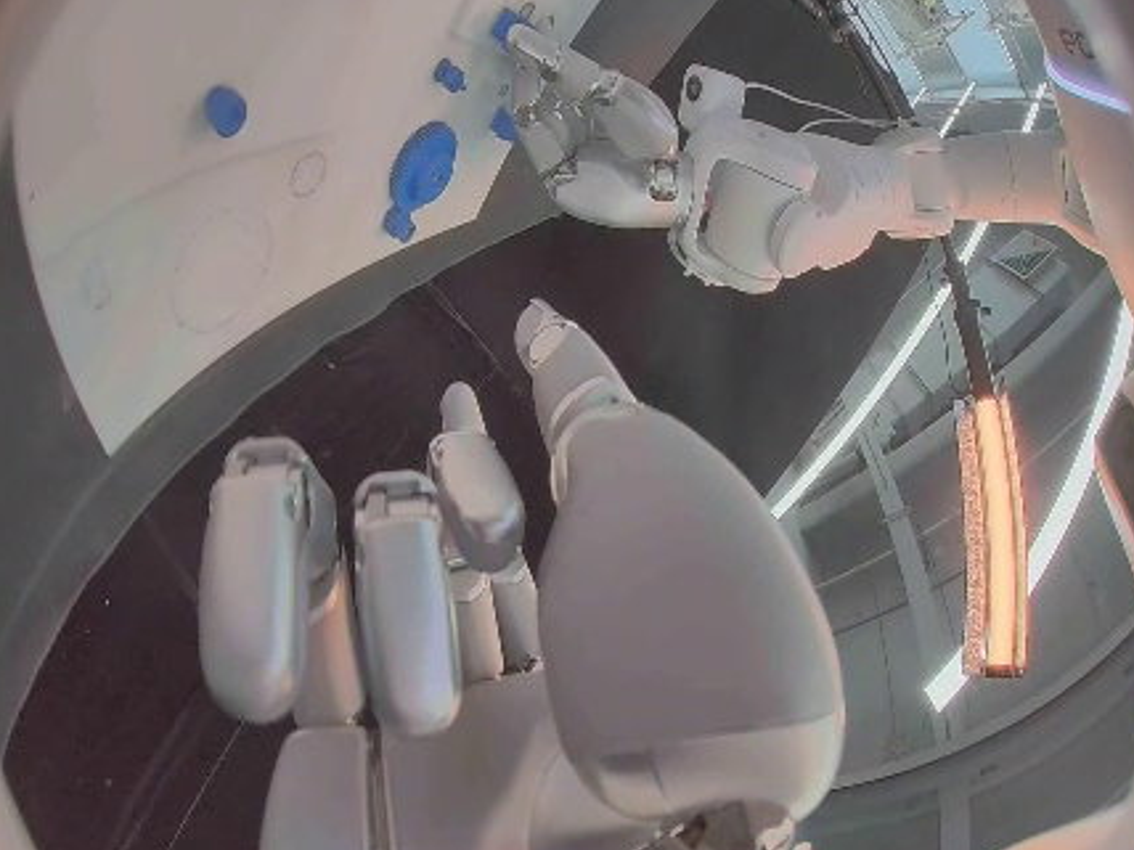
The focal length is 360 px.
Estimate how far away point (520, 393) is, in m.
0.979
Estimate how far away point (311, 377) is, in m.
0.633
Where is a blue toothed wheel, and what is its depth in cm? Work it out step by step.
Pixel: (425, 165)
Edges: (390, 235), (444, 126)
Size in the image = √((444 - 390)² + (235 - 126)²) = 122 px
Physical size ≈ 7.9 cm
Depth = focal length × physical size / size in the image = 360 × 7.9 / 122 = 23.3 cm
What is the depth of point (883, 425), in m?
2.277
